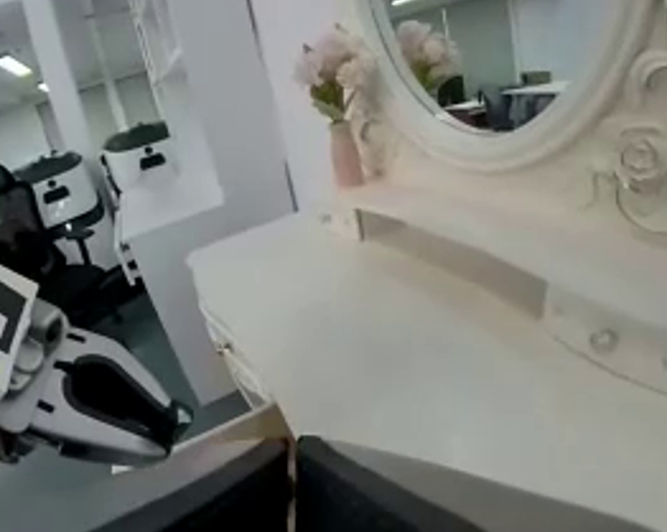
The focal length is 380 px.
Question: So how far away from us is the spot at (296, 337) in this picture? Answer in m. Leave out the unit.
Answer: 0.515

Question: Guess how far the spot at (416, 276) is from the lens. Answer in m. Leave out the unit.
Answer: 0.598

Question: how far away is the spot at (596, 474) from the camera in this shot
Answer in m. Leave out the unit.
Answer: 0.267

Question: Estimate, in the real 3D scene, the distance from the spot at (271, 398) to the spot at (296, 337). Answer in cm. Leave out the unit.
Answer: 9.2

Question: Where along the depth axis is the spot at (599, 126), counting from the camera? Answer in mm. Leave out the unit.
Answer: 377

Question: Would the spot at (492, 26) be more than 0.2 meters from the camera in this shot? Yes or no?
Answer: Yes.

